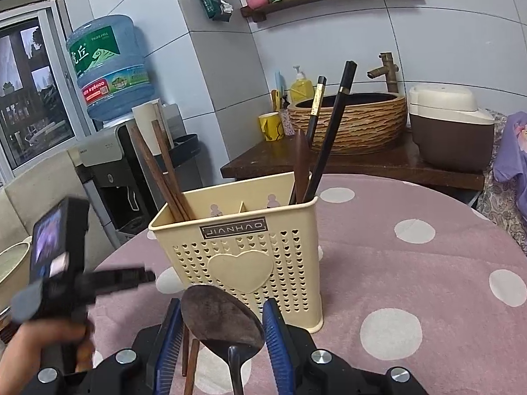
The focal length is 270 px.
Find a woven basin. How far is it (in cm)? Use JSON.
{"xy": [375, 119], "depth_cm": 55.2}
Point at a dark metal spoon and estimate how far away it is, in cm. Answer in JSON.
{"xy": [226, 327], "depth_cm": 11.9}
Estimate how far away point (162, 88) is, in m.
0.88
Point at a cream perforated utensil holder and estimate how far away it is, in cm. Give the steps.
Location: (245, 244)
Opposite edges: (169, 259), (317, 251)
Span in the image = √((317 − 169)² + (259 − 251)²) = 148 px
Physical span ≈ 12.9 cm
Distance = focal length × physical span ÷ span in the image = 270 × 12.9 ÷ 148 = 23.5 cm
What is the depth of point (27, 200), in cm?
80.4
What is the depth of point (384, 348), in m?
0.21
